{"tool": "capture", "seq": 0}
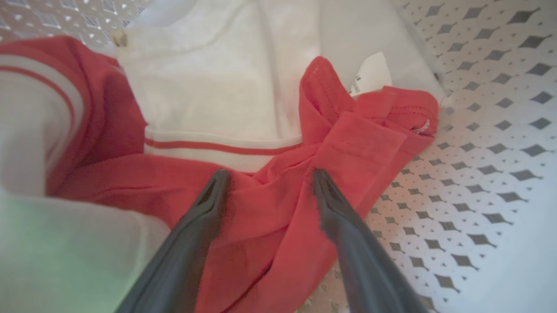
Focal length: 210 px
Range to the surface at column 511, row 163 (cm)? ~9.4 cm
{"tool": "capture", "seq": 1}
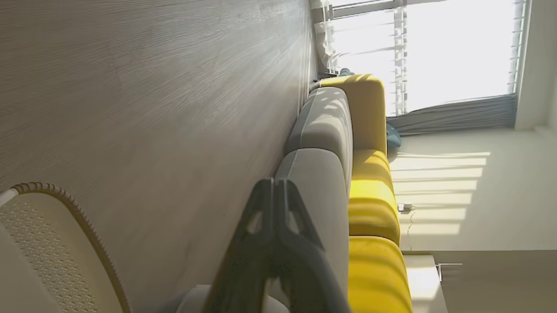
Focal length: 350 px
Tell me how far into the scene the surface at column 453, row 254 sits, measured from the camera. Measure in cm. ~233.7 cm
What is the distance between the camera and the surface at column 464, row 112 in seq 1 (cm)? ~385.9 cm
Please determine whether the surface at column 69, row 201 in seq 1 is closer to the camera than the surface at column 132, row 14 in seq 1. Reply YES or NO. YES
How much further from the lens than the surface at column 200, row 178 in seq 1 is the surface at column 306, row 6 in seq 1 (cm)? ~219.0 cm
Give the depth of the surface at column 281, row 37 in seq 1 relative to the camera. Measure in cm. ~219.7 cm
